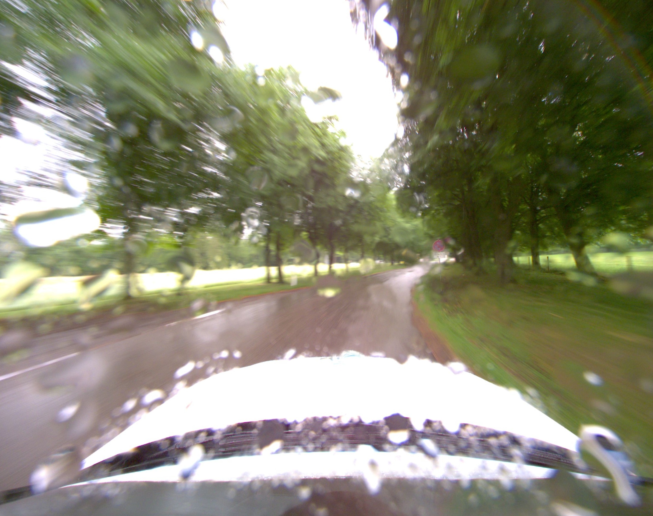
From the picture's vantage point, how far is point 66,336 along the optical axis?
18.7ft

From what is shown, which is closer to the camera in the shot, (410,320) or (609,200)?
(410,320)

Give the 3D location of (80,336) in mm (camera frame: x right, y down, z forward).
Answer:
(-5280, 1660, 5728)

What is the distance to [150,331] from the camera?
578cm

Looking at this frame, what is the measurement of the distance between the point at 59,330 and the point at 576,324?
1217cm

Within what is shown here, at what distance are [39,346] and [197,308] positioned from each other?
3.84 m

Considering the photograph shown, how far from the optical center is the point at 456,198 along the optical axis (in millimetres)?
22290

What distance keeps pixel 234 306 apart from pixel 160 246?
1569cm

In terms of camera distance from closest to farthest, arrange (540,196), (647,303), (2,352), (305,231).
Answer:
(2,352) < (647,303) < (540,196) < (305,231)

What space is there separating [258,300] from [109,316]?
176 inches

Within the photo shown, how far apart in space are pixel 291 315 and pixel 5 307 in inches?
724

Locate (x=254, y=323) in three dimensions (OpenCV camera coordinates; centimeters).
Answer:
(-173, 156, 624)

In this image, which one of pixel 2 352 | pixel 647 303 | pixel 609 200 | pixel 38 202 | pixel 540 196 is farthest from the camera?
pixel 540 196

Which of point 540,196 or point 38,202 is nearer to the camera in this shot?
point 38,202

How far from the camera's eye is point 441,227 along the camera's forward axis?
26340 millimetres

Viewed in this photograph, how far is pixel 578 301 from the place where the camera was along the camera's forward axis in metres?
8.09

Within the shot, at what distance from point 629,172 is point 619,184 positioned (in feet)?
2.36

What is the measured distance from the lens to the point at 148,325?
645 centimetres

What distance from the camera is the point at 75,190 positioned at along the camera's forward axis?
11.9 meters

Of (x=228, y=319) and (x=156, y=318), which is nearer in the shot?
(x=228, y=319)

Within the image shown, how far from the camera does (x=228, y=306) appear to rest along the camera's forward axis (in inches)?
352

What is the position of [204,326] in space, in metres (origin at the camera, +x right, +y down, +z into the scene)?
(-2.82, 1.57, 6.06)

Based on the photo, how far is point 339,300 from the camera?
31.8 feet
